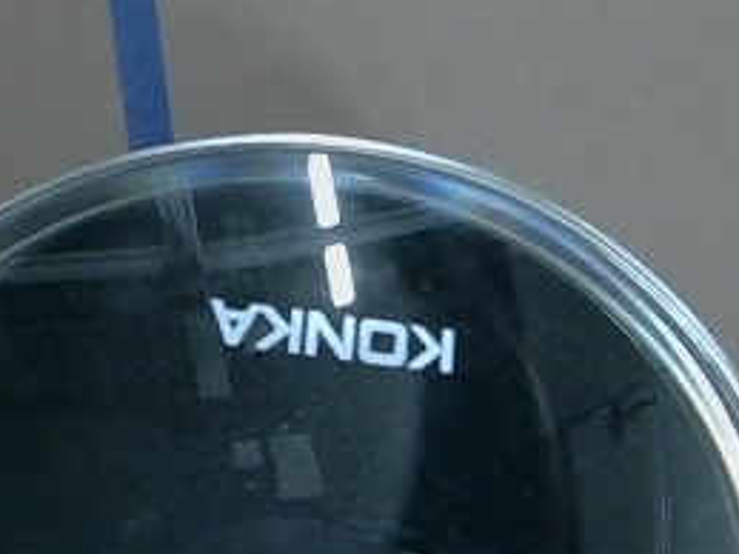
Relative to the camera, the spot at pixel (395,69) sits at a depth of 291mm.
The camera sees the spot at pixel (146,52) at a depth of 280mm.
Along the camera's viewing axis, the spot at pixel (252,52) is 285mm out.
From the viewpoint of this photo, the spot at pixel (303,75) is 288mm away.
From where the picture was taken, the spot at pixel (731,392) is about 237mm away.
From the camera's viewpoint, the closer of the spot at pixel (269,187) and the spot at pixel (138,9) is the spot at pixel (269,187).
